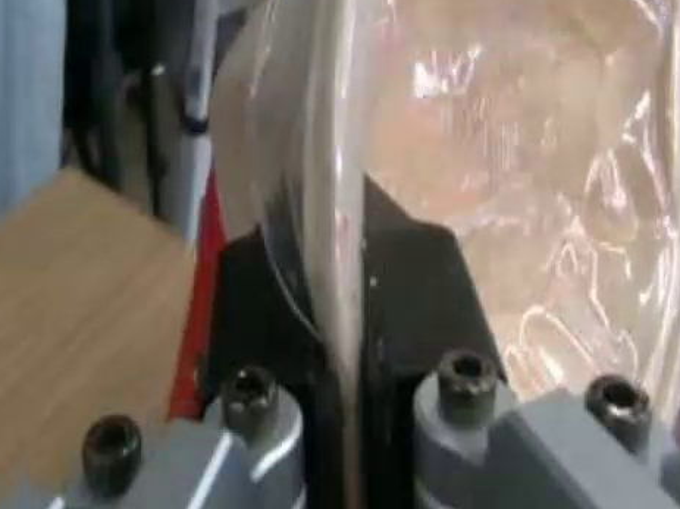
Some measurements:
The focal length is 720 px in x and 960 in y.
Operator: Estimate the camera's range to the bowl at (514, 71). Report lengths in centimetres.
Robot: around 19.0 cm
Operator: Estimate how far from the lens the spot at pixel (306, 163) is. Report lengths in centimetres.
Robot: around 11.3 cm
Operator: Can you tell if the spot at pixel (486, 57) is more than 10 cm away from the camera? Reply YES or NO.
Robot: YES
Operator: Give the depth of the spot at pixel (171, 297) relative to the camera. Report lengths in centimetres.
Robot: around 52.1 cm
Operator: Tell me how far into the scene the spot at pixel (432, 195) sits, measured from the camera. Report lengths in centimetres.
Robot: around 18.5 cm
